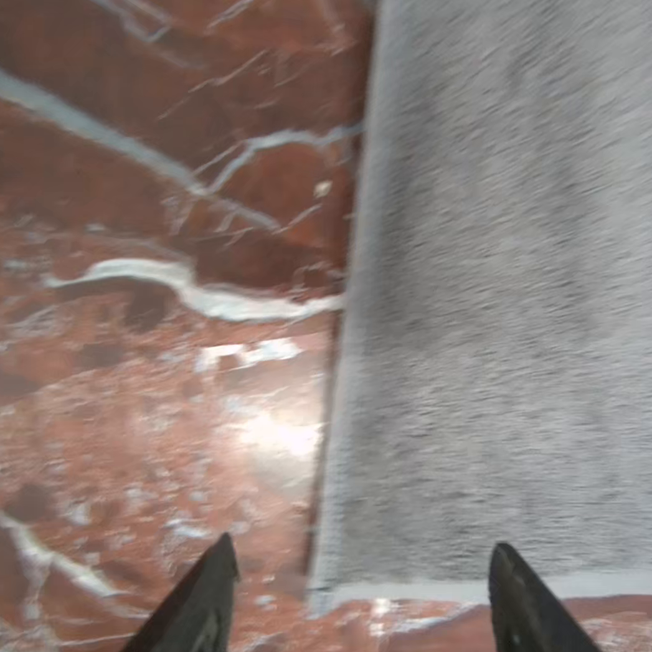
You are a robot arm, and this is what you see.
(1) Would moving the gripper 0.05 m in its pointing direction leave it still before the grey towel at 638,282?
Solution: yes
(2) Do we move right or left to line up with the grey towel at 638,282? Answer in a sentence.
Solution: Relative to the gripper, the grey towel at 638,282 is on the right.
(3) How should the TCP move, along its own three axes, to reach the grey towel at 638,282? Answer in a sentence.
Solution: You'd move 0.115 m to the right, 0.027 m up and 0.098 m forward.
